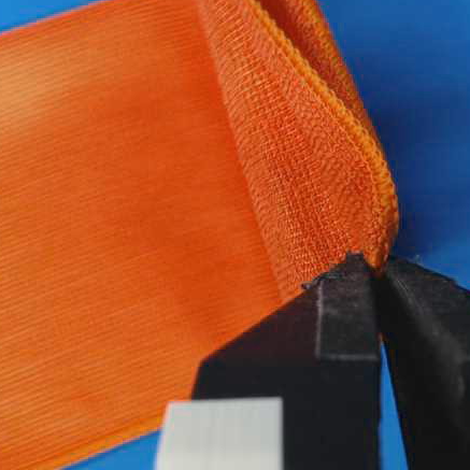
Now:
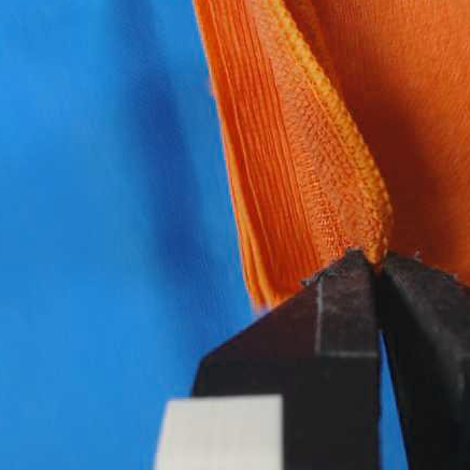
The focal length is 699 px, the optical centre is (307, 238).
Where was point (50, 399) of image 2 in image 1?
out of view
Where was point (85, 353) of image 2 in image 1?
out of view
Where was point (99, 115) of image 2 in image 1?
out of view
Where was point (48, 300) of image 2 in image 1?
out of view
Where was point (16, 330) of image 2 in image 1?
out of view
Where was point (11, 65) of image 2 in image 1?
out of view
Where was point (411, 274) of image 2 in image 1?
on the gripper
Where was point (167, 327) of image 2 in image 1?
out of view
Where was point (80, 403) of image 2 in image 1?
out of view
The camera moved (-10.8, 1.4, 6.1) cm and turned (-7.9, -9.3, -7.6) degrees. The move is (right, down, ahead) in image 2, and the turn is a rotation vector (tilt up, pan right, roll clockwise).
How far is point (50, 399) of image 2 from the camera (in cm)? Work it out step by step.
Same point in image 1: out of view, so can't triangulate
Depth by eye ≈ 20.3 cm
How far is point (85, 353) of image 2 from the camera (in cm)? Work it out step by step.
Same point in image 1: out of view, so can't triangulate
Depth by eye ≈ 20.3 cm
